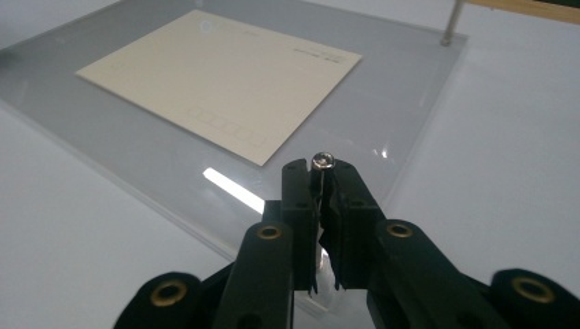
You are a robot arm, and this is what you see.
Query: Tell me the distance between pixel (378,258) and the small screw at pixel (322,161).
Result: It's about 3.8 centimetres.
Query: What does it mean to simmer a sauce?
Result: It means cooking it gently just below a full boil, with small bubbles rising.
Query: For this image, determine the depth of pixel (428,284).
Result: 5.3 centimetres.
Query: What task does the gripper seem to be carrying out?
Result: It seems to be putting a screw into, or taking one out of, the corner of a transparent plate.
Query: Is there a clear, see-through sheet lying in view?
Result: Yes, a clear sheet can be seen on the pale surface.
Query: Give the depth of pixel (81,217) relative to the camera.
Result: Depth: 15.1 centimetres.
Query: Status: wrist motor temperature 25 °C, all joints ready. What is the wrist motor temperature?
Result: 25 °C
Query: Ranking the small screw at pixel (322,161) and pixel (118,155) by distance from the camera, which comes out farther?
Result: Pixel (118,155), by depth.
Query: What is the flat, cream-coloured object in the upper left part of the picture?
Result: It is a rectangular card that looks like a postcard.
